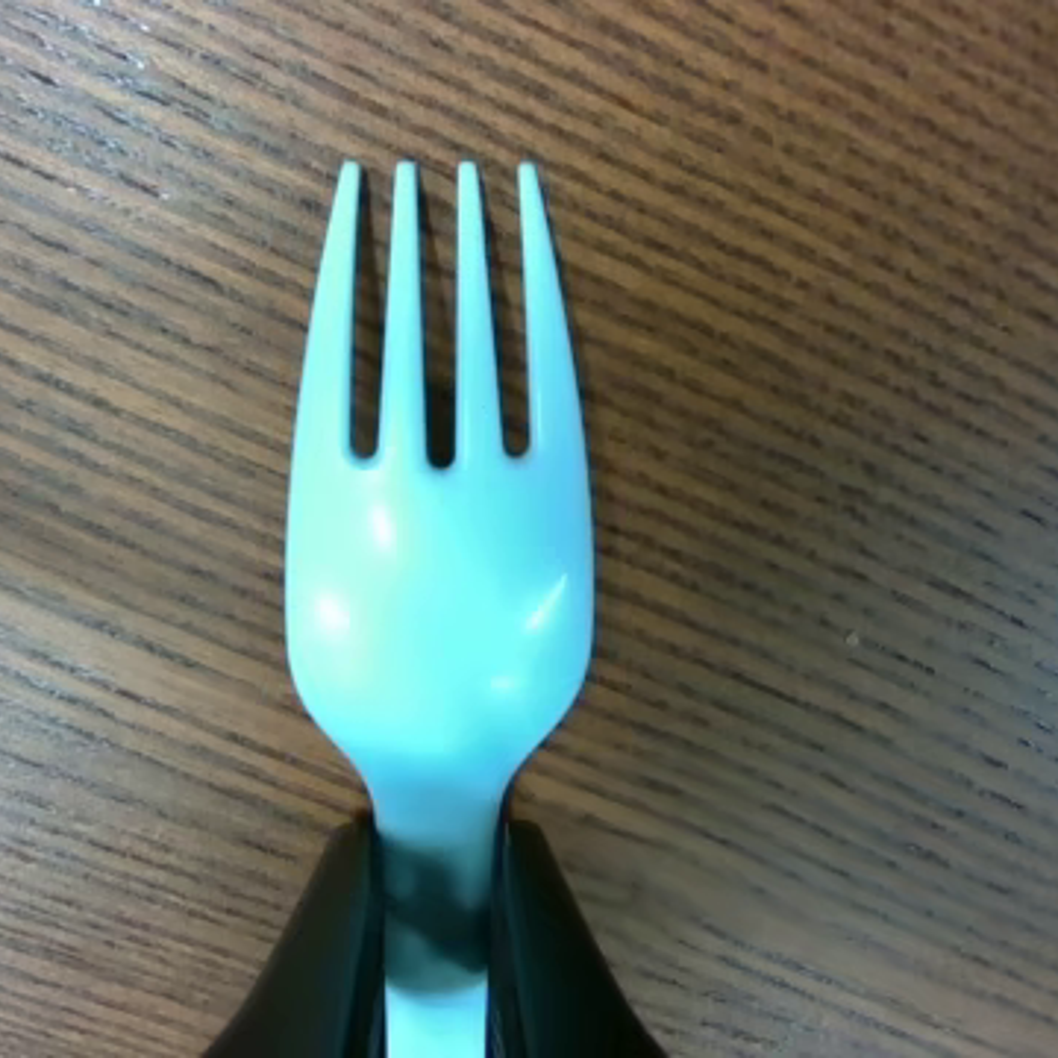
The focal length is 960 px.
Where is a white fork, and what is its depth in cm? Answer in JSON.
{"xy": [439, 553], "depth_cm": 7.8}
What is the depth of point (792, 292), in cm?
8.3
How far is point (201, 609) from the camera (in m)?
0.092
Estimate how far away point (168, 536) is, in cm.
9.0
